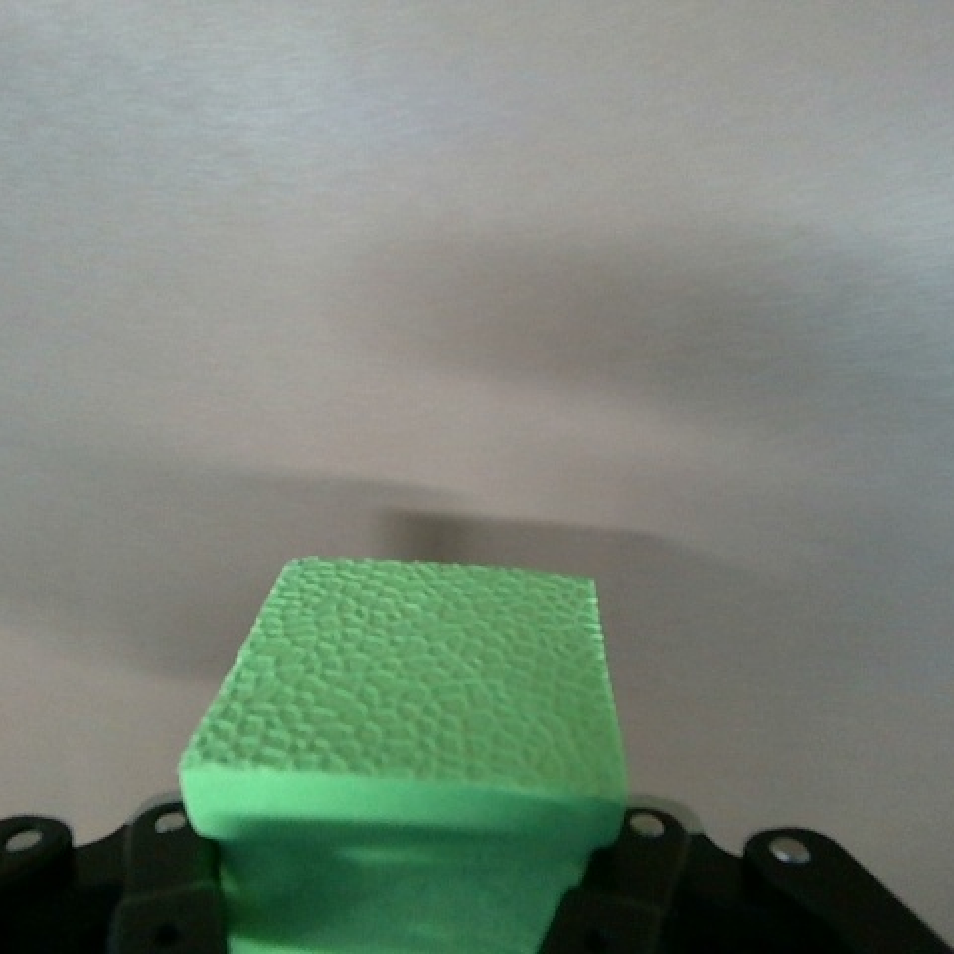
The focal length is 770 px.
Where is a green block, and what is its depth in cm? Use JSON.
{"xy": [404, 776], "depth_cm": 10.3}
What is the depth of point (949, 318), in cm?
18.0
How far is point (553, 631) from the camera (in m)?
0.135
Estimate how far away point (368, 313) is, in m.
0.184
